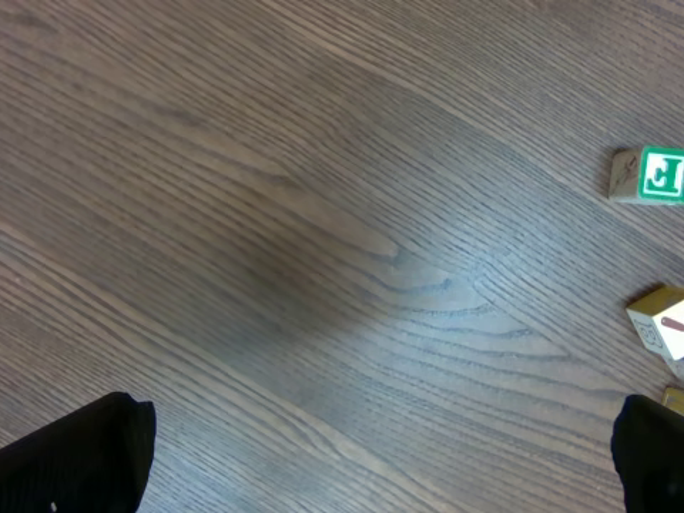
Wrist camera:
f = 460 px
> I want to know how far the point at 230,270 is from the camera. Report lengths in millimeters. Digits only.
299
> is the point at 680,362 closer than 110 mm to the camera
no
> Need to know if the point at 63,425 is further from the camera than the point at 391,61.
no
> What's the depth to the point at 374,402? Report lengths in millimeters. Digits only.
301
